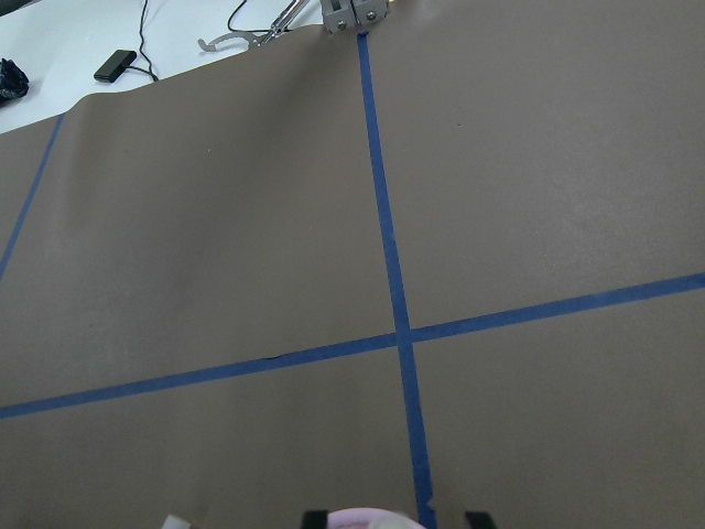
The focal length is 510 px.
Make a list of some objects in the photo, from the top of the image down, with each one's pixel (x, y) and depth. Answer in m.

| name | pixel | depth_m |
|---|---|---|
| small black box | [119, 61] | 0.883 |
| black plastic bag | [13, 83] | 0.932 |

